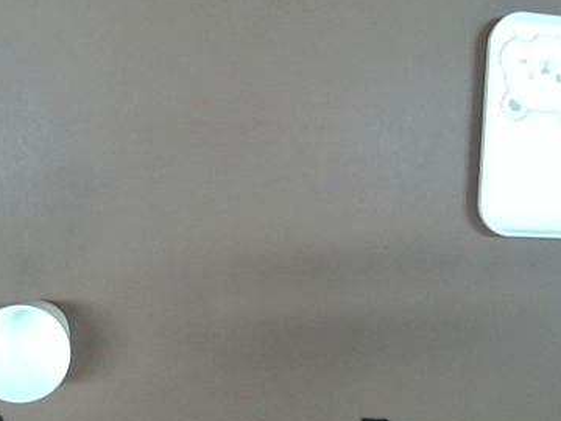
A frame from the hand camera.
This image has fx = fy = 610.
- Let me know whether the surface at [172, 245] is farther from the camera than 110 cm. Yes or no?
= no
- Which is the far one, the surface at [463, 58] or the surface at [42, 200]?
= surface at [463, 58]
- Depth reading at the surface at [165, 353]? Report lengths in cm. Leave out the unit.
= 56.1
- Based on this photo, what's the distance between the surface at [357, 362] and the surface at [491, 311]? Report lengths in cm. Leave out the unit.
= 15.1
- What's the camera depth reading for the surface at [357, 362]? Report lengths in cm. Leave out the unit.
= 60.6
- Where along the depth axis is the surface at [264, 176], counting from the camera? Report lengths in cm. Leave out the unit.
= 58.0
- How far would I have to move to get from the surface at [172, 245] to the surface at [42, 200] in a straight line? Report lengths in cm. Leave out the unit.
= 12.5
